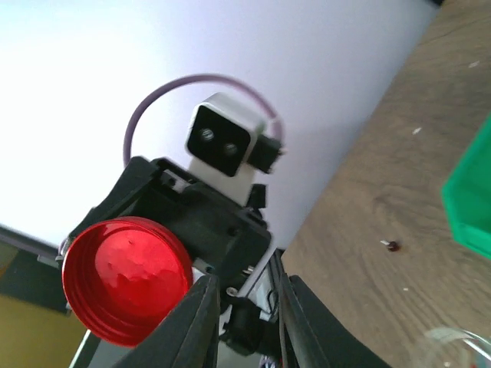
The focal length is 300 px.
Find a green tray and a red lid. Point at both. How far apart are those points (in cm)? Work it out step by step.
Green tray: at (466, 192), depth ≈ 30.0 cm
Red lid: at (128, 274), depth ≈ 15.0 cm
Offset across the image ≈ 28.6 cm
Depth offset = 30.0 - 15.0 = 15.0 cm
Total distance = √(offset across the image² + depth offset²) = √(28.6² + 15.0²) = 32.3 cm
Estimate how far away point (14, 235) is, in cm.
81.8
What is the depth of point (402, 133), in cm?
55.3
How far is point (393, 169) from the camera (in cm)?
53.0
